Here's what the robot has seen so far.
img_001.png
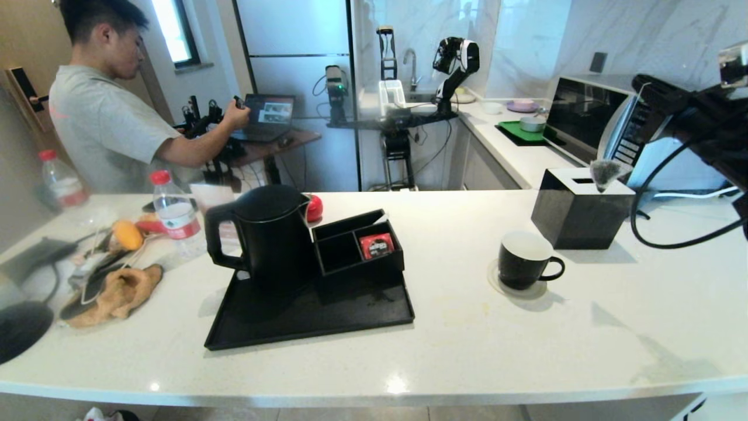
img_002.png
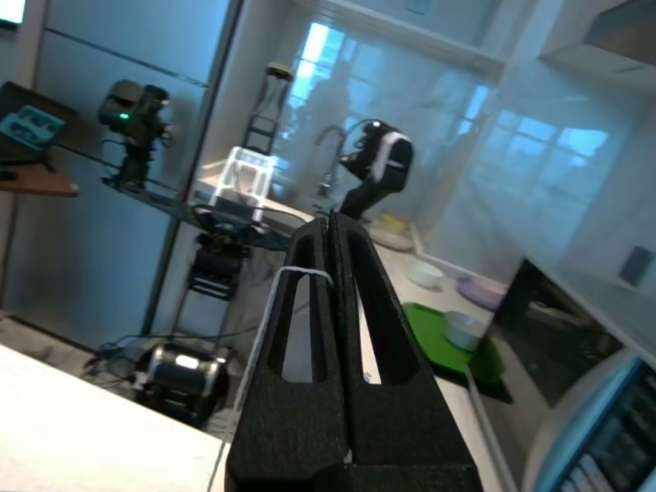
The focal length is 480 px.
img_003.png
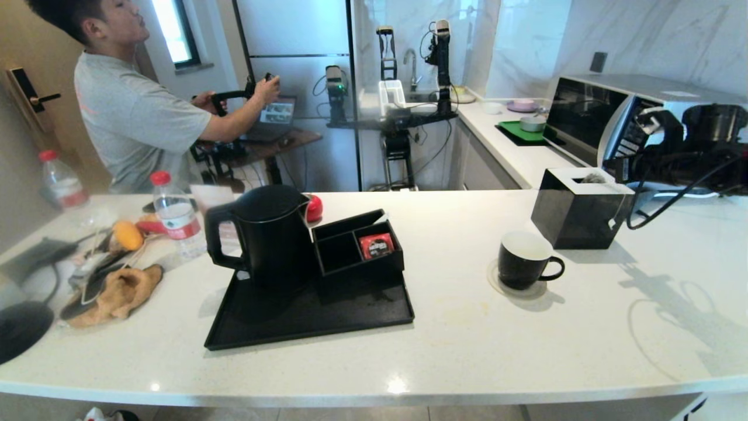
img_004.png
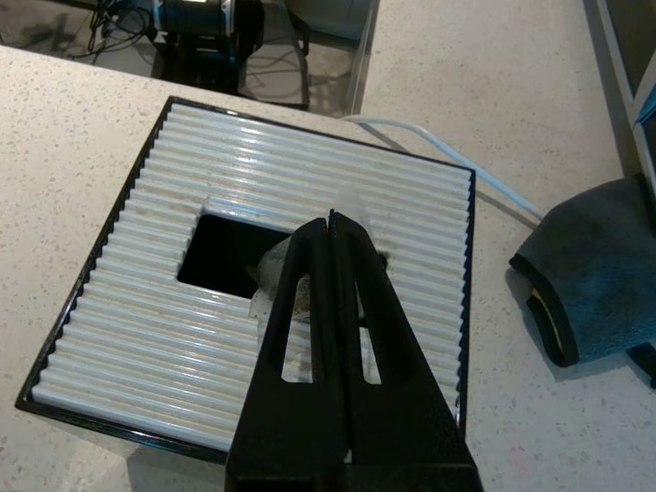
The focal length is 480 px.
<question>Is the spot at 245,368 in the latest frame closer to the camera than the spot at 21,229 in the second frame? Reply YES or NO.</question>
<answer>YES.</answer>
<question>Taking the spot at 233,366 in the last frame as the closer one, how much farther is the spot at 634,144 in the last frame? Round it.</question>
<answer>About 1 ft.</answer>
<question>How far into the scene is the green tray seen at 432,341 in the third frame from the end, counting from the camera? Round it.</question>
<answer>About 3 ft.</answer>
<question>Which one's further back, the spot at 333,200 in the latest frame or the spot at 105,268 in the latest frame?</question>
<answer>The spot at 333,200 in the latest frame.</answer>
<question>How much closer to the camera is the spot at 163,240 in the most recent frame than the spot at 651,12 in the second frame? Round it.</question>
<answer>2 ft.</answer>
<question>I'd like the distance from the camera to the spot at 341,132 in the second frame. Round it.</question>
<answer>About 7 ft.</answer>
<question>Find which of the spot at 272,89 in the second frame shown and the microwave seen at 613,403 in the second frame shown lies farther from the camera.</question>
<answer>The spot at 272,89 in the second frame shown.</answer>
